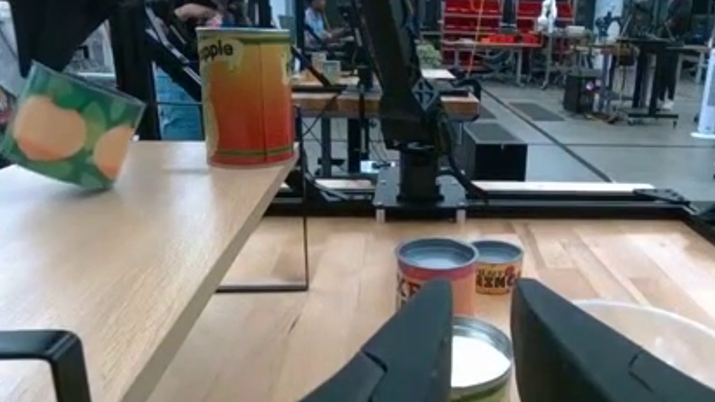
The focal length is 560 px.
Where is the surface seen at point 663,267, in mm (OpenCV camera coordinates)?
(337, 73, 583)

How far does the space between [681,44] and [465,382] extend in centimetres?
504.5

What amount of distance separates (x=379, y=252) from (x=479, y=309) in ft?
0.569

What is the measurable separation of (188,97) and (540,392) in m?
0.750

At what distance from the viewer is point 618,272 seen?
0.579 metres

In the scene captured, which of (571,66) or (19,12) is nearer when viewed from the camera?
(19,12)

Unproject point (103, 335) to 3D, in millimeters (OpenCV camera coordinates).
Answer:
(-87, 47, 206)

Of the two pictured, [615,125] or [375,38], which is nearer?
[375,38]

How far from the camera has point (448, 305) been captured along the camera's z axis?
93mm

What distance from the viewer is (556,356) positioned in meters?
0.079

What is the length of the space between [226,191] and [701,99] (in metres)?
4.970

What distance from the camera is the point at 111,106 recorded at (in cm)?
36.5

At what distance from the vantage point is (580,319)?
82 mm

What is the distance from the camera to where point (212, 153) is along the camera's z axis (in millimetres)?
463

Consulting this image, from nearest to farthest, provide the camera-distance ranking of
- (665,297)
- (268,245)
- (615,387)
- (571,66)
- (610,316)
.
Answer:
1. (615,387)
2. (610,316)
3. (665,297)
4. (268,245)
5. (571,66)

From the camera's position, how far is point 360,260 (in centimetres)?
63.6

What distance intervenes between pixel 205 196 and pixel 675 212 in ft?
2.118

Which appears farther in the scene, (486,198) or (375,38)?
(486,198)

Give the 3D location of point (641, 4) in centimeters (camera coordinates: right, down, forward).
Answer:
(234.5, -163.7, 445.8)

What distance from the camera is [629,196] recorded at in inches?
31.25

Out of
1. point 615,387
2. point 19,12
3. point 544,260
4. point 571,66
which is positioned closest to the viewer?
point 615,387

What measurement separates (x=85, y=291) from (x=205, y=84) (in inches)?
9.76

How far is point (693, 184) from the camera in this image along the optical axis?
3.143m
